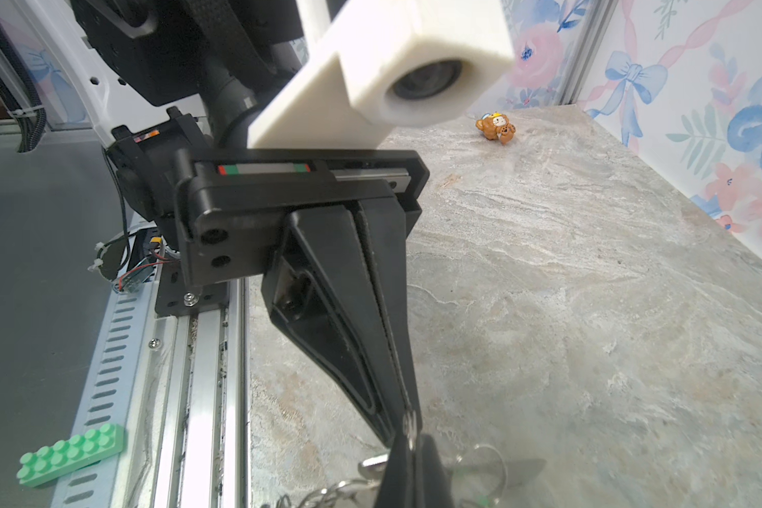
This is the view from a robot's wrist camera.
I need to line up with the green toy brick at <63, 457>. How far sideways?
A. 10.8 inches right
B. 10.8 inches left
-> B.
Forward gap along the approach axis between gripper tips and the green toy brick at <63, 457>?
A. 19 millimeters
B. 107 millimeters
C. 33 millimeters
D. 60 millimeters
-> B.
